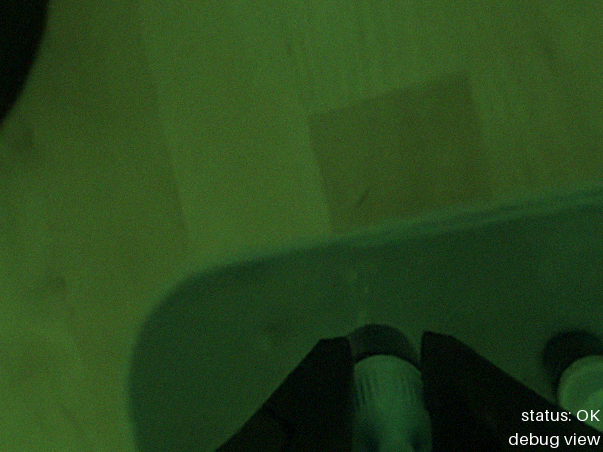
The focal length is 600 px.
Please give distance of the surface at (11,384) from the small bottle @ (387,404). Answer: Measured point to point, the surface at (11,384) and the small bottle @ (387,404) are 16.5 cm apart.
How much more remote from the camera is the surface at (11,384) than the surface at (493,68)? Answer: Depth-wise, the surface at (11,384) exceeds the surface at (493,68) by 4.3 cm.
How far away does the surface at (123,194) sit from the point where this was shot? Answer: The estimated depth of the surface at (123,194) from the camera is 19.1 cm.
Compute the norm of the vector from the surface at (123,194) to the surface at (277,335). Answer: Taking depth into account, the surface at (123,194) and the surface at (277,335) are 6.7 cm apart.
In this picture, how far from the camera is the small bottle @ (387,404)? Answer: The small bottle @ (387,404) is at a depth of 8.7 cm.
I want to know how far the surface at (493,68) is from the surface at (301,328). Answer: The direct distance between the surface at (493,68) and the surface at (301,328) works out to 9.0 cm.
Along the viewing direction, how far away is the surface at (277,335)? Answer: The z-distance from the camera to the surface at (277,335) is 17.3 cm.
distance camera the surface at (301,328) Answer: The depth of the surface at (301,328) is 17.1 cm.
